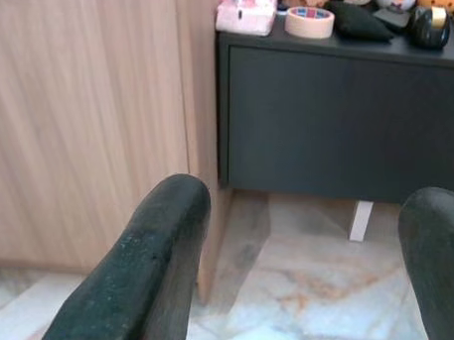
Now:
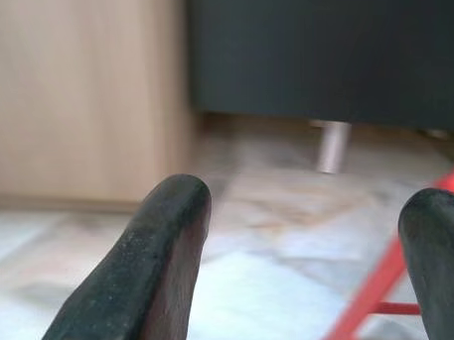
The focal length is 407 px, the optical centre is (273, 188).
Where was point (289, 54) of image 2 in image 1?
[317, 140]
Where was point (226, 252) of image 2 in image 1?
[250, 326]
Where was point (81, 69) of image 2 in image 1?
[122, 167]
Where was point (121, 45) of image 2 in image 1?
[158, 148]
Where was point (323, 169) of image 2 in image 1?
[354, 237]
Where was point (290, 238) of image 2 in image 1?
[314, 313]
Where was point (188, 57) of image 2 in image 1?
[221, 142]
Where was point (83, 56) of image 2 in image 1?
[124, 156]
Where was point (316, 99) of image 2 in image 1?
[343, 180]
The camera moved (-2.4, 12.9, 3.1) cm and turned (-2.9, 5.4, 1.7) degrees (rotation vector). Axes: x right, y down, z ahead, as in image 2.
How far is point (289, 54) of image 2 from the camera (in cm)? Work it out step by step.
Match in image 1: (317, 140)
Lens distortion: small
Corrected for the turn = (317, 140) rotated by (2.9, -5.4, -1.7) degrees = (277, 119)
Parallax in y = 119 - 54 = 65 px
Pixels from centre = 119 - 188 = -69 px
Depth = (focal length * move down - pixels from centre * move ahead) / parallax = (407 * 12.9 - (-69) * 3.1) / 65 = (5250.3 - (-213.9)) / 65 = 5464.2 / 65 = 84.1 cm
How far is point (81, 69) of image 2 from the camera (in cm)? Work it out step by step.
Match in image 1: (122, 167)
Lens distortion: small
Corrected for the turn = (122, 167) rotated by (2.9, -5.4, -1.7) degrees = (75, 150)
Parallax in y = 150 - 69 = 81 px
Pixels from centre = 150 - 188 = -38 px
Depth = (focal length * move down - pixels from centre * move ahead) / parallax = (407 * 12.9 - (-38) * 3.1) / 81 = (5250.3 - (-117.8)) / 81 = 5368.1 / 81 = 66.3 cm
